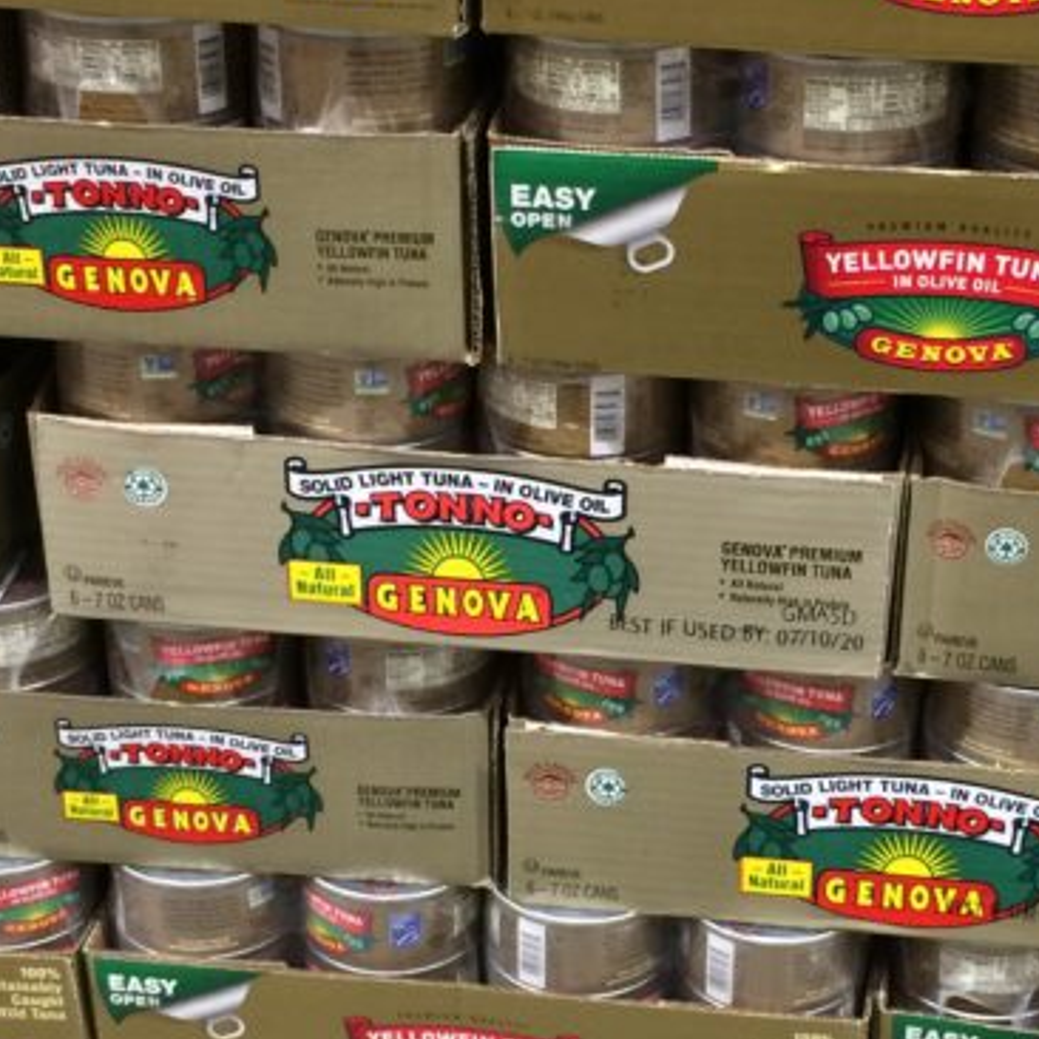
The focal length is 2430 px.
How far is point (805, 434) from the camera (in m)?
0.97
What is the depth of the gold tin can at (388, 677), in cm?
108.9
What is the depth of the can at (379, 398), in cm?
102.0
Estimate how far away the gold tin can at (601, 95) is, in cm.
95.3
